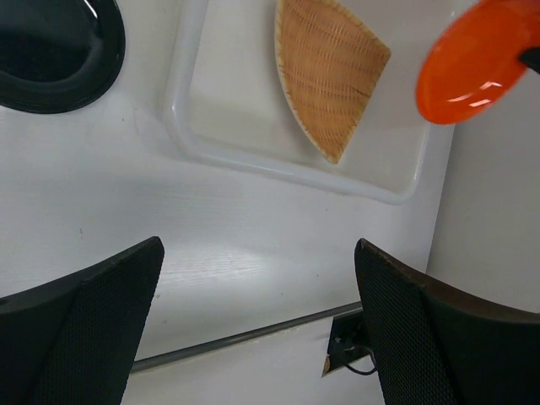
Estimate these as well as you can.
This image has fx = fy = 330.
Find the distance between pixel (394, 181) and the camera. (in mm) ~497 millimetres
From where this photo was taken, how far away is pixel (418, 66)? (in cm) ~48.8 centimetres
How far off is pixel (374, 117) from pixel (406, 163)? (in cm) ~9.5 centimetres
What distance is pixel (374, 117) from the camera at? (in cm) ~53.2 centimetres
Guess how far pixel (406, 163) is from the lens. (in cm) ~49.2 centimetres
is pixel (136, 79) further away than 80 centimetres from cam No
